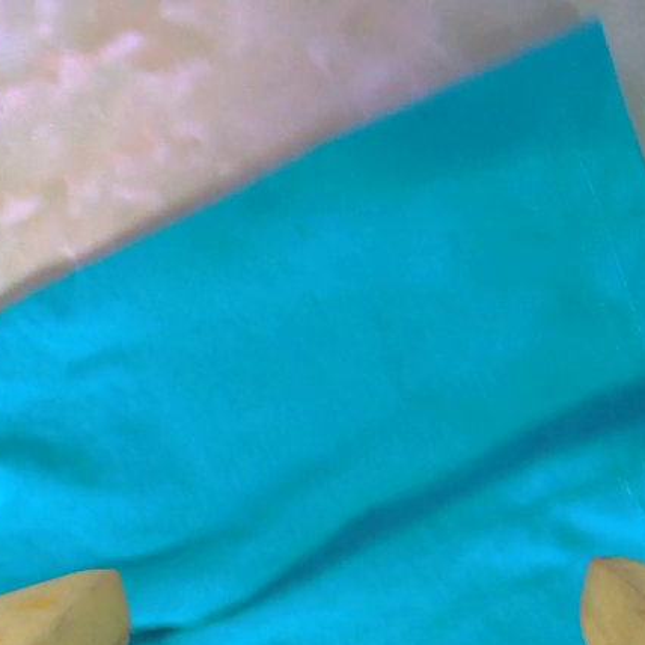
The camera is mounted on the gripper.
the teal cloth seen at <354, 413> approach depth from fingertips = 8 cm
